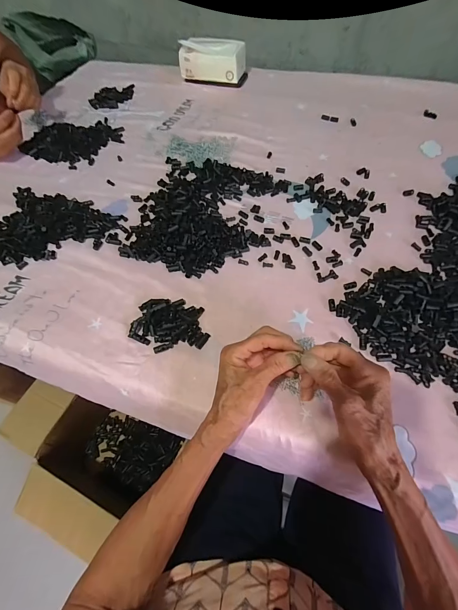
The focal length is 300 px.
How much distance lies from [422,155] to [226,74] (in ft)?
1.79

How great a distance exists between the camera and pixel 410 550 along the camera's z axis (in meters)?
0.27

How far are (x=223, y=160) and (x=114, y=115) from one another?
1.231 feet

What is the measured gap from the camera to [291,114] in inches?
28.29

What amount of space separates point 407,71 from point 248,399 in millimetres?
1165

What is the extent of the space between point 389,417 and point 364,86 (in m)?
0.88

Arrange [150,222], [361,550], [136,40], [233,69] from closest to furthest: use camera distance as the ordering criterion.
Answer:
1. [361,550]
2. [150,222]
3. [233,69]
4. [136,40]

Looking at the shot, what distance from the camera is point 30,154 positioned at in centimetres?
68.1

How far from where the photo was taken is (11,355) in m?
0.42

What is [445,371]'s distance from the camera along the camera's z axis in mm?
379

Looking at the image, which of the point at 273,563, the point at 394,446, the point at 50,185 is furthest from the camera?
the point at 50,185

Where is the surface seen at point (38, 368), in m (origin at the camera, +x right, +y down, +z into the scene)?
(-0.276, 0.093, 0.430)

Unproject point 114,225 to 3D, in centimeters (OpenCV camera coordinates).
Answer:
(-20.7, -14.4, 53.8)

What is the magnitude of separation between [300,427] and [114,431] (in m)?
0.69

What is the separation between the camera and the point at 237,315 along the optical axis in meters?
0.43

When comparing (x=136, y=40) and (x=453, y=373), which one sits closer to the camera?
(x=453, y=373)

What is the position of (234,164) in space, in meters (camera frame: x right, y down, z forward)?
(0.011, -0.294, 0.621)

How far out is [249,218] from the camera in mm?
536

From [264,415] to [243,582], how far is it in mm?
183

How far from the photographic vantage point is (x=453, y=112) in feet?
2.29

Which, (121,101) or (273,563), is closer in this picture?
(273,563)

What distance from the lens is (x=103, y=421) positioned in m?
0.87

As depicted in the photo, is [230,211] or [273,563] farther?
[230,211]
